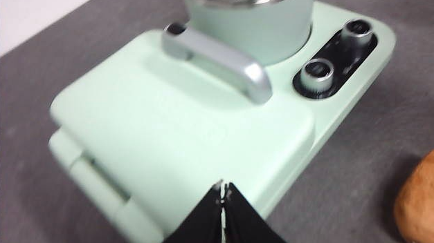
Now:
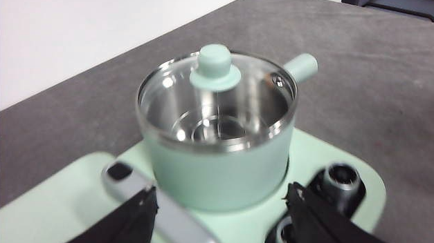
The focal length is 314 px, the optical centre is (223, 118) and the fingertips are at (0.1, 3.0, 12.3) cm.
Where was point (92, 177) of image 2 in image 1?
[152, 45]
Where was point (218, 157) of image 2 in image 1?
[251, 9]
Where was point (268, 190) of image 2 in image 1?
[294, 46]
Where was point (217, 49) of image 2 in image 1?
out of view
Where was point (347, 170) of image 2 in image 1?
[363, 23]
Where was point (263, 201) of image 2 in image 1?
[290, 57]
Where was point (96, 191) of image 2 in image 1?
[158, 54]
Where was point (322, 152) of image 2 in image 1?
[340, 16]
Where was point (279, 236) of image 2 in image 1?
[303, 70]
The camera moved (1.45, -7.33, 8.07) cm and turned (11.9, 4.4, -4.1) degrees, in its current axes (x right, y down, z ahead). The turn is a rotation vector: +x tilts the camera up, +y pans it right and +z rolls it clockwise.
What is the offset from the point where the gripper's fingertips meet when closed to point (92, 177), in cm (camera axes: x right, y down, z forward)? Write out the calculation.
In image 1: (152, 45)
Lens distortion: small
With the camera's turn undone = (152, 45) rotated by (-11.9, -4.4, 4.1) degrees = (132, 105)
Disparity in y = 105 - 177 = -72 px
Pixels from centre = 105 - 118 = -13 px
Depth = (focal length · move down - pixels from centre · move ahead) / disparity = (314 · (-7.33) - (-13) · 8.07) / (-72) = (-2301.62 - (-104.91)) / (-72) = -2196.71 / (-72) = 30.5 cm
Right of the camera = (x - centre x) · depth / focal length = (92 - 223) · 30.5 / 314 = -12.7 cm
Down from the camera = (y - centre y) · depth / focal length = (177 - 118) · 30.5 / 314 = 5.7 cm
From the fingertips = (right, down, depth) - fingertips = (-12.7, 5.7, 30.5) - (0.1, 3.0, 12.3) = (-12.8, 2.7, 18.2) cm
Between the fingers? no
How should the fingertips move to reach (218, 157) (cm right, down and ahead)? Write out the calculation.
In image 1: (251, 9)
Lens distortion: small
With the camera's turn undone = (251, 9) rotated by (-11.9, -4.4, 4.1) degrees = (231, 80)
Disparity in y = 80 - 157 = -77 px
Pixels from centre = 80 - 118 = -38 px
Depth = (focal length · move down - pixels from centre · move ahead) / disparity = (314 · (-7.33) - (-38) · 8.07) / (-77) = (-2301.62 - (-306.66)) / (-77) = -1994.96 / (-77) = 25.9 cm
Right of the camera = (x - centre x) · depth / focal length = (218 - 223) · 25.9 / 314 = -0.4 cm
Down from the camera = (y - centre y) · depth / focal length = (157 - 118) · 25.9 / 314 = 3.2 cm
From the fingertips = (right, down, depth) - fingertips = (-0.4, 3.2, 25.9) - (0.1, 3.0, 12.3) = (-0.5, 0.2, 13.6) cm
Between the fingers? no
